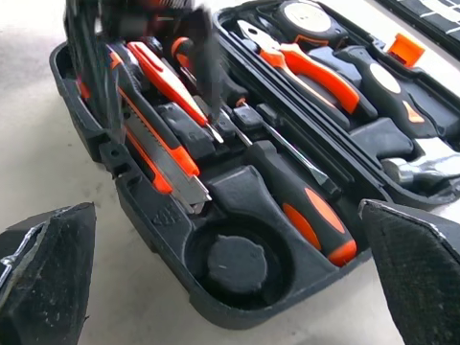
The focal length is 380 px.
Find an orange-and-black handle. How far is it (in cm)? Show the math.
Position in the image: (305, 207)
Edges: (251, 146), (350, 259)
Apparent span = √((350 - 251)² + (259 - 146)²) = 150 px
True span ≈ 9.1 cm
Distance = focal length × true span / apparent span = 380 × 9.1 / 150 = 23.1 cm
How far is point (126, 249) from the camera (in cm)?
22.2
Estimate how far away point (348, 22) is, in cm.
35.9
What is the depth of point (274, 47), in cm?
32.5
